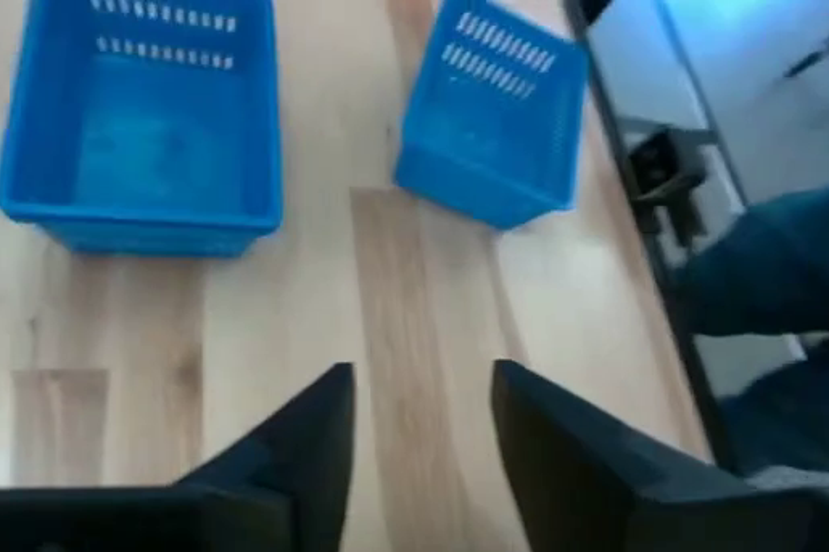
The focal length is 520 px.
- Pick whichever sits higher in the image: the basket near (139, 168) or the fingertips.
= the basket near (139, 168)
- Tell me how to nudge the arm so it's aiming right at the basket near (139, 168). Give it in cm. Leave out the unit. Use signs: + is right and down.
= (-14.4, -2.3)
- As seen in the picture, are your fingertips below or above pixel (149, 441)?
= above
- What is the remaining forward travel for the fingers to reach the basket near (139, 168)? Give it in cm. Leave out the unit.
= 20.2
